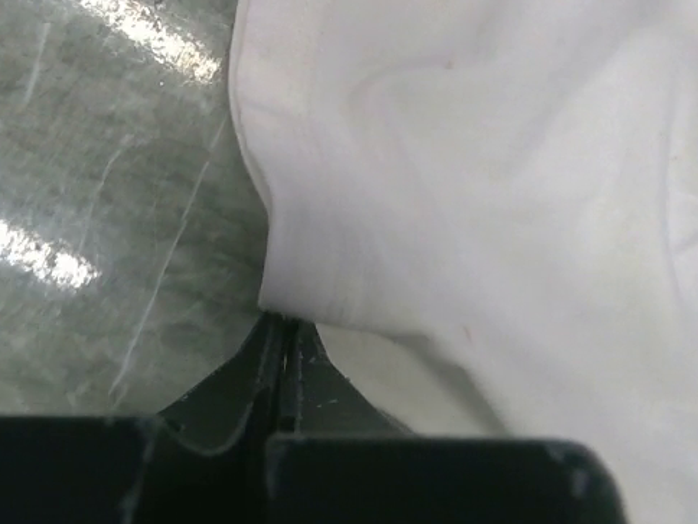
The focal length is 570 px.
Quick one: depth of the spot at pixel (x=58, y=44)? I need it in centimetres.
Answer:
13.3 cm
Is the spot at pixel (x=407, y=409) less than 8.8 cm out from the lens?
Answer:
Nope
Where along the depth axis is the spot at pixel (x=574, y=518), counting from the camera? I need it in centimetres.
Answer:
3.1 cm
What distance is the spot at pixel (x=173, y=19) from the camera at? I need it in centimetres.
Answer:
14.0 cm
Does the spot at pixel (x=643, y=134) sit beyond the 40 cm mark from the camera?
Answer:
Nope
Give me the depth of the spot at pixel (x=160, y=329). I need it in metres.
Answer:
0.155 m
